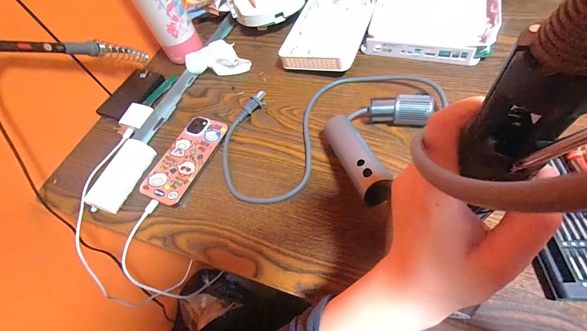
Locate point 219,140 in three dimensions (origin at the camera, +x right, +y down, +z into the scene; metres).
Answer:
(-0.109, -0.037, 0.398)

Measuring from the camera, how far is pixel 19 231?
399 millimetres

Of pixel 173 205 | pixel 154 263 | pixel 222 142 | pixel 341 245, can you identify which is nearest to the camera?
pixel 341 245

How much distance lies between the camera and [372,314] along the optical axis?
0.183 m

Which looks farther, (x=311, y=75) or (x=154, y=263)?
(x=154, y=263)

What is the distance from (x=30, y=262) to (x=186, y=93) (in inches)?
15.00

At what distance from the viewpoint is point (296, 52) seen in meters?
0.461

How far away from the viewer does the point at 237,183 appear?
0.363m

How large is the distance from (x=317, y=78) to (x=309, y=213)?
23.4 centimetres

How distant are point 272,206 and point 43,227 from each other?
41.2 centimetres

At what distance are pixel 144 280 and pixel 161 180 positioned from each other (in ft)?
1.331

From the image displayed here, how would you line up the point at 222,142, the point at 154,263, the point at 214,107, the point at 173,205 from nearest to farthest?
the point at 173,205, the point at 222,142, the point at 214,107, the point at 154,263

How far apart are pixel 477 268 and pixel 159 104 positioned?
466 millimetres

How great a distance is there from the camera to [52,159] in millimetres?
419

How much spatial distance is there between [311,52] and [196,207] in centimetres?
30.8

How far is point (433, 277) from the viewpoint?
0.492ft

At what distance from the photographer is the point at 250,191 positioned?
355 millimetres

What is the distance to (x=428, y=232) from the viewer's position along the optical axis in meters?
0.142

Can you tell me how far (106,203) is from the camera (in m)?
0.360

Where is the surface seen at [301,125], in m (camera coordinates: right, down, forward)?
(0.012, -0.059, 0.399)

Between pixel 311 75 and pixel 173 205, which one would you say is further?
pixel 311 75

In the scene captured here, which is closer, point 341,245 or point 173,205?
point 341,245

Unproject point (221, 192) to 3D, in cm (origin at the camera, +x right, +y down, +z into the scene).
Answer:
(-9.6, 3.6, 36.1)
